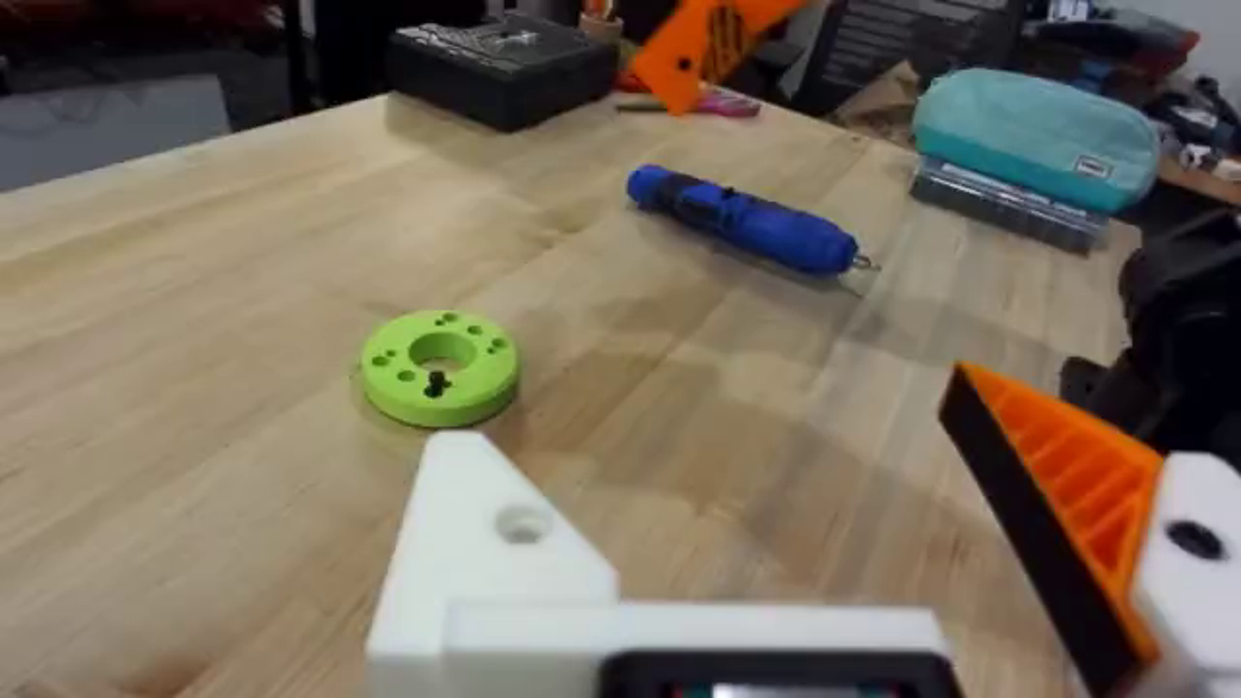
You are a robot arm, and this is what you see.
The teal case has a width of 4 in.
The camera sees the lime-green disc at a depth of 16 in.
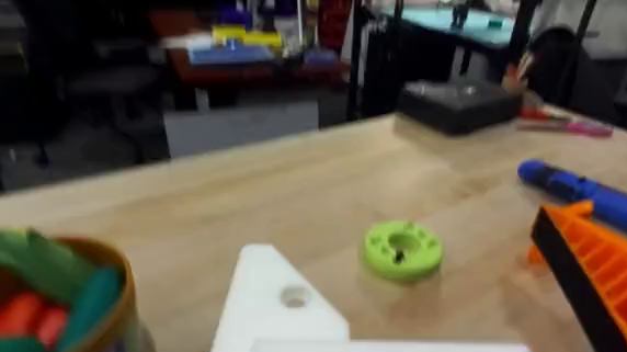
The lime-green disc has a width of 3 in.
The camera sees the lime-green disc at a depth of 18 in.
